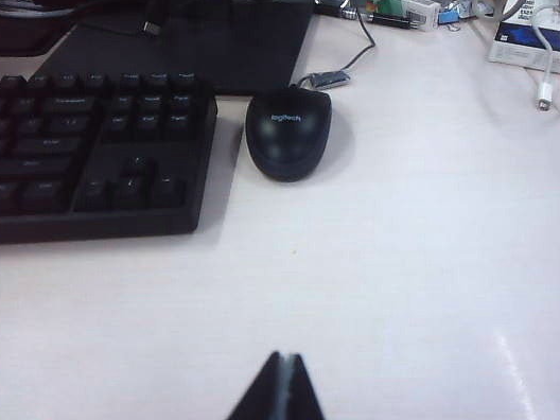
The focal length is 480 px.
the black mouse forward distance from tips along the gripper's axis: 0.237 metres
